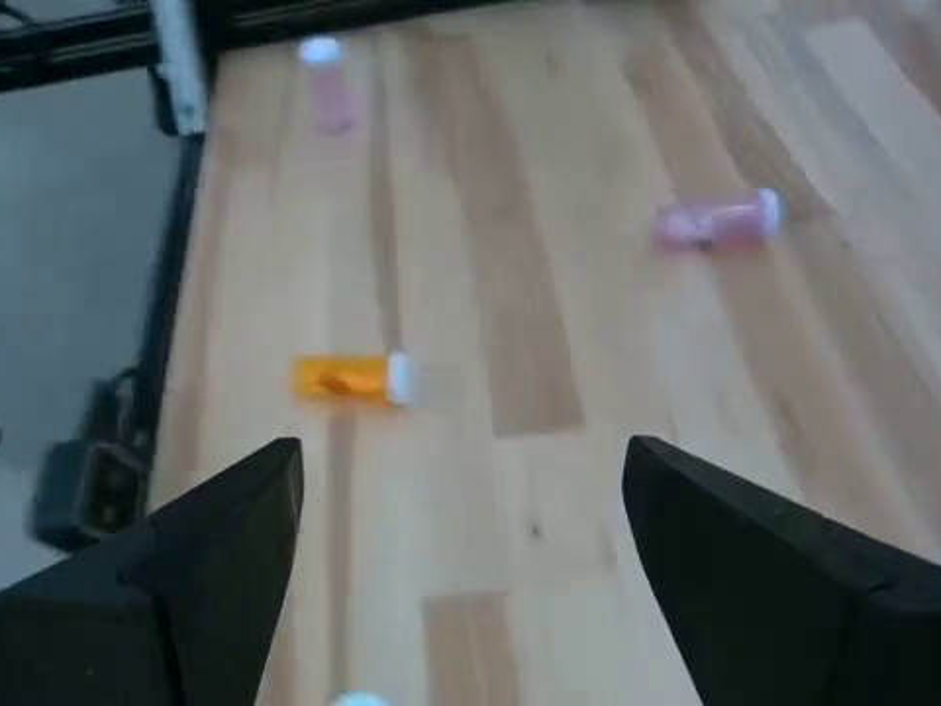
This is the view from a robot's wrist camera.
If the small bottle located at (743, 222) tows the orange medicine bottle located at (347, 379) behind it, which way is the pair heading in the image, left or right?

right

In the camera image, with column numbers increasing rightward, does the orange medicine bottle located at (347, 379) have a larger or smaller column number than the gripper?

smaller

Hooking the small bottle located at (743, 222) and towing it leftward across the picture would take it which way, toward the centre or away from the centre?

toward the centre

